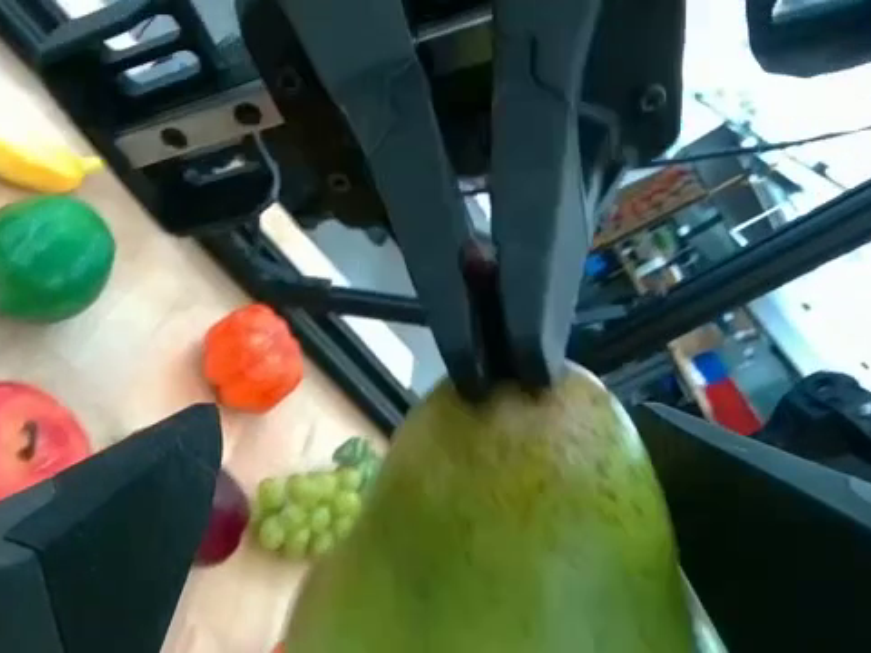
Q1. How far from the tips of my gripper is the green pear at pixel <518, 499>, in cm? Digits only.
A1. 3.6

